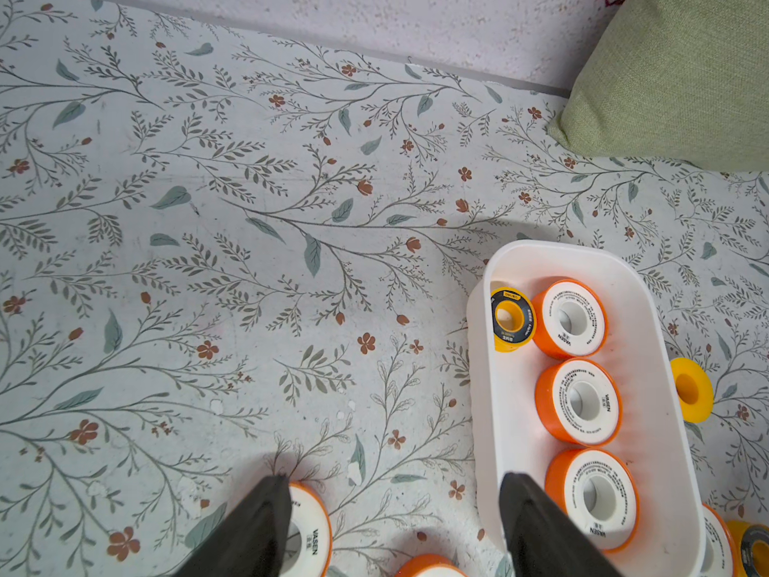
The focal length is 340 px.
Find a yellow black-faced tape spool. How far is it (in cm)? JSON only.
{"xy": [513, 317], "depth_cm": 32.7}
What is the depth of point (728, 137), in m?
0.376
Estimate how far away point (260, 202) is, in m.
0.313
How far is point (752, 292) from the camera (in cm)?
41.2
